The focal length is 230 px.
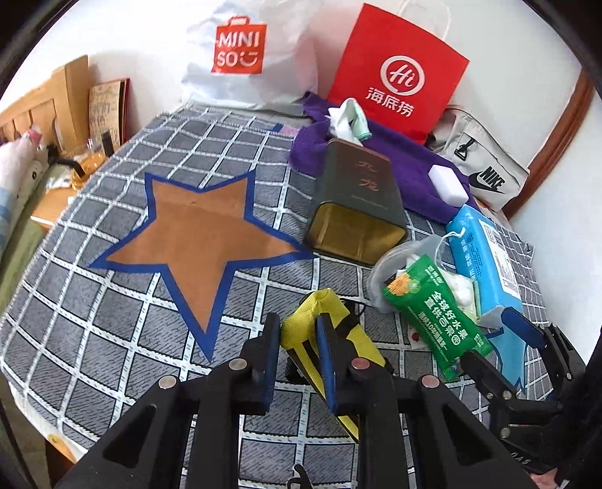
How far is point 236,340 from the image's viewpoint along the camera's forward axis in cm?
15.3

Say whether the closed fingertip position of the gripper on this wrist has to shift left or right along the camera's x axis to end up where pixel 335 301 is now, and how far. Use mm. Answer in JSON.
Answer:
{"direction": "right", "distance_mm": 24}

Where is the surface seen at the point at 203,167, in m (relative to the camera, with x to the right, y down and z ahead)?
(-0.109, -0.109, 0.237)

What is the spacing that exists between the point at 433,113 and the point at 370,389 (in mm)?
505

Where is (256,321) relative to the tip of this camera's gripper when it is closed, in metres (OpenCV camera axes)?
(-0.030, 0.009, 0.033)

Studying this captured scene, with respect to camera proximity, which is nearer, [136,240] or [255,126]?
[136,240]

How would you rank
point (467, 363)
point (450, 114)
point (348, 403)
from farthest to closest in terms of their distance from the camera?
point (450, 114) → point (467, 363) → point (348, 403)

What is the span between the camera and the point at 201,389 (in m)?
0.067

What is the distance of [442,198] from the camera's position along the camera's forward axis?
1.120 feet

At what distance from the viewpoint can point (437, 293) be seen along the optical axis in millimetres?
179

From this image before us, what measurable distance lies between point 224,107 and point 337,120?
0.201 m

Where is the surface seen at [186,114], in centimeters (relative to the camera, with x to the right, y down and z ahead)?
(-18.4, -24.3, 29.2)

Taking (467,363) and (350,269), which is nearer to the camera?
(467,363)

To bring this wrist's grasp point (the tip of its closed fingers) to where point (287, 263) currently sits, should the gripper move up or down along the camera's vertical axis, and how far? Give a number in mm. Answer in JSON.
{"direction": "up", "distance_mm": 33}

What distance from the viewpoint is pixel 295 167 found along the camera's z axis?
269 millimetres

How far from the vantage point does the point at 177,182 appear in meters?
0.214

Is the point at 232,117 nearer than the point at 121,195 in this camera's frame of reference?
No

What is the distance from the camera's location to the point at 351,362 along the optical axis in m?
0.077

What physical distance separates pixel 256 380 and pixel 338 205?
13.5 centimetres

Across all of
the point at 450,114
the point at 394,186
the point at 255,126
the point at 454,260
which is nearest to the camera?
the point at 394,186

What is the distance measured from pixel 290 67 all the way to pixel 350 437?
453 mm

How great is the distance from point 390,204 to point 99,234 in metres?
0.267

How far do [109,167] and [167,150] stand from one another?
81 mm

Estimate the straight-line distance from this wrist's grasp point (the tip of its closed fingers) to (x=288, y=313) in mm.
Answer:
45

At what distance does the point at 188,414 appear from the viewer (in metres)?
0.061

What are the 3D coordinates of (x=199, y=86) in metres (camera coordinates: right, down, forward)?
(-0.175, -0.313, 0.299)

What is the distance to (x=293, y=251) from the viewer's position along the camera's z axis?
0.208 meters
